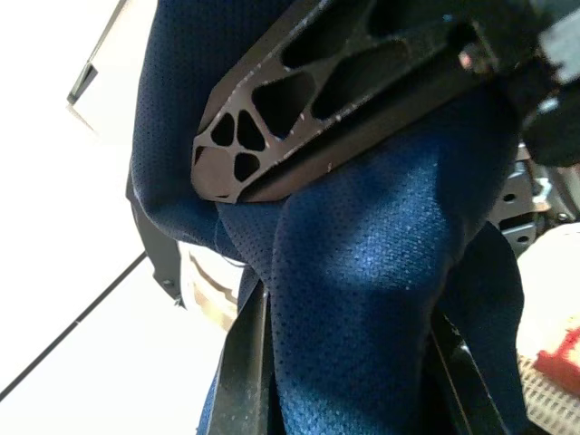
Operator: Pick the farther one: the spot at pixel <498, 218> or the spot at pixel <332, 266>.
Robot: The spot at pixel <498, 218>
Operator: Between the cloth at <363, 299> and the spot at pixel <551, 231>, which is nearer the lens?
Robot: The cloth at <363, 299>
Operator: Find the depth of the spot at pixel <545, 340>.
Robot: Approx. 0.301 m
Operator: is the spot at pixel <578, 298> further away than 0.1 m from cam
True or false?
Robot: True
Operator: the spot at pixel <398, 272> further from lens than the spot at pixel <541, 216>
True or false?
Robot: False
Operator: Can you measure the spot at pixel <332, 266> to the cloth at <363, 299>?
Robot: Approx. 0.008 m
